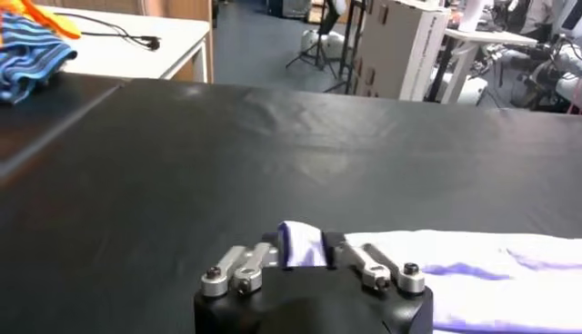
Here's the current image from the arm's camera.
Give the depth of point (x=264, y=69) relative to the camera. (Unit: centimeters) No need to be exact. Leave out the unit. 317
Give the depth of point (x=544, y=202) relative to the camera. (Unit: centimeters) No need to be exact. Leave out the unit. 34
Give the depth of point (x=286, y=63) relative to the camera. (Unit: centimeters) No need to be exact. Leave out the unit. 343
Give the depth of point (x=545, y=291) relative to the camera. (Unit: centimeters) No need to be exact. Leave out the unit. 22
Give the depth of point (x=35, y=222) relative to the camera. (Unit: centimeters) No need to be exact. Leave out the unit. 25
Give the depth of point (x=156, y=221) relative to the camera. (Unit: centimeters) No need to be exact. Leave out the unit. 26
